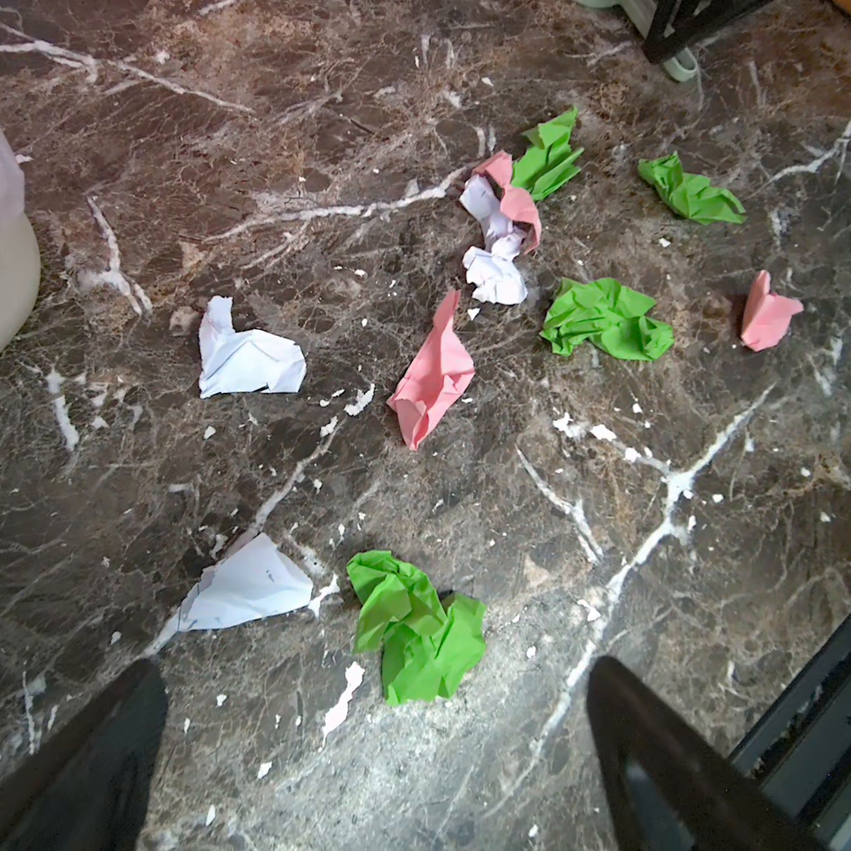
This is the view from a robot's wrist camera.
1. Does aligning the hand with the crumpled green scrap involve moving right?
yes
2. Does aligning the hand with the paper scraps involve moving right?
yes
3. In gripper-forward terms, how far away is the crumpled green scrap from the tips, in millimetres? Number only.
83
